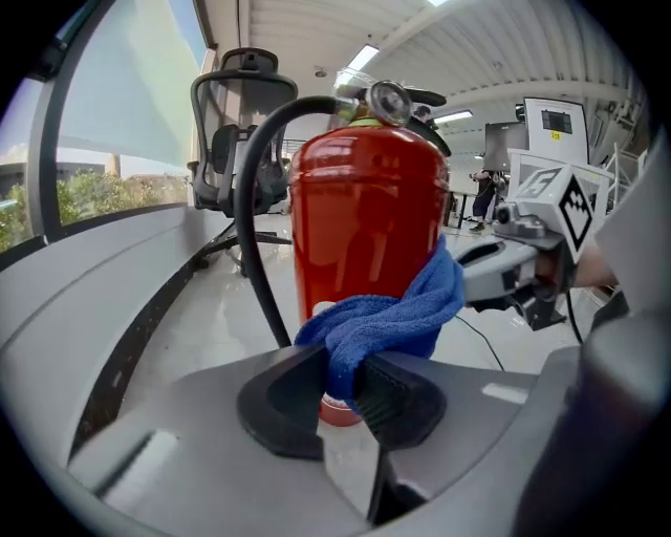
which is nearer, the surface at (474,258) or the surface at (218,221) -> the surface at (474,258)
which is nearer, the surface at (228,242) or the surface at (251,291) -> the surface at (251,291)
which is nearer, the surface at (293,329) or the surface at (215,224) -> the surface at (293,329)
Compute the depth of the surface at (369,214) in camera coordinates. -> 0.08 metres
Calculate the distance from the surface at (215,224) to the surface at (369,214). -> 1.51 metres
